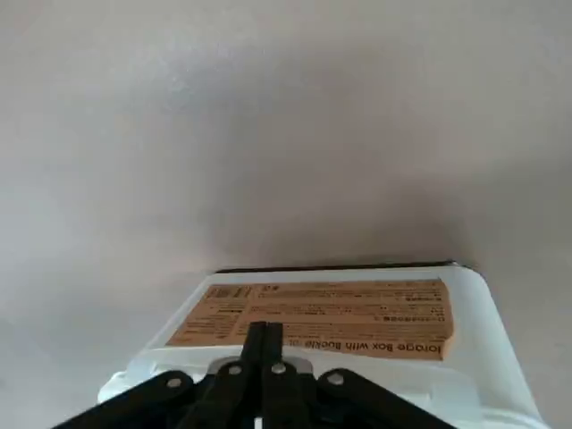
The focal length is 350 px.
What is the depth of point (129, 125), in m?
0.23
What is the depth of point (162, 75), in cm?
20.8
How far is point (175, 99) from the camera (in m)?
0.21
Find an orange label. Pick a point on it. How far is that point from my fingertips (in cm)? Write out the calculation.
Where the fingertips would meet: pixel (268, 337), depth ≈ 15.6 cm
Orange label: pixel (378, 319), depth ≈ 18.1 cm
Forward = object depth - fingertip depth = 18.1 - 15.6 = 2.5 cm
Right of the fingertips ≈ 5.6 cm
Down from the fingertips ≈ 0.0 cm
Straight-line distance = √(forward² + right² + down²) = √(2.5² + 5.6² + 0.0²) = 6.1 cm
